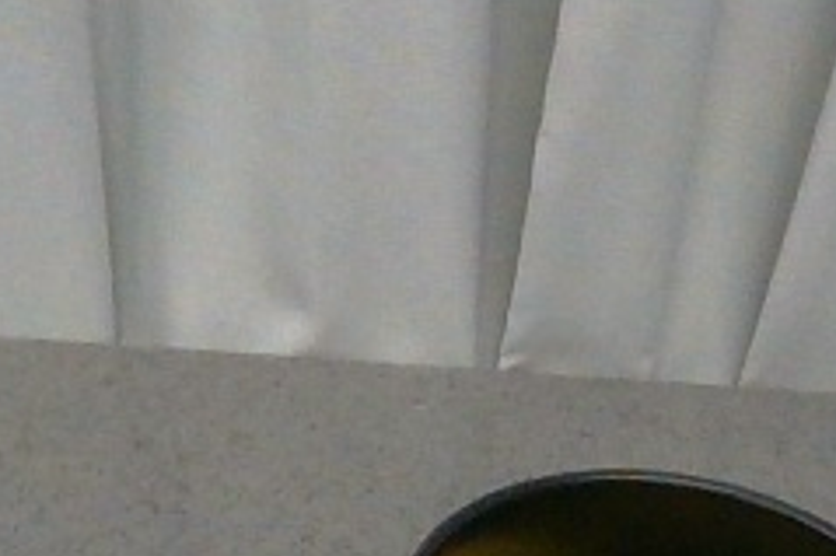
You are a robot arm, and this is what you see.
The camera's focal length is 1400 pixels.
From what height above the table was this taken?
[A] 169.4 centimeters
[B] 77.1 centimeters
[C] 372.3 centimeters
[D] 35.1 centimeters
[D] 35.1 centimeters
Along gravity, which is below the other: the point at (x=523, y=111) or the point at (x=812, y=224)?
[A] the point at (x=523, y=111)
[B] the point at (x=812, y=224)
[B] the point at (x=812, y=224)
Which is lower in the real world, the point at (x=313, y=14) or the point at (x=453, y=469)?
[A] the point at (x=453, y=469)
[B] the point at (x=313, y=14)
[A] the point at (x=453, y=469)
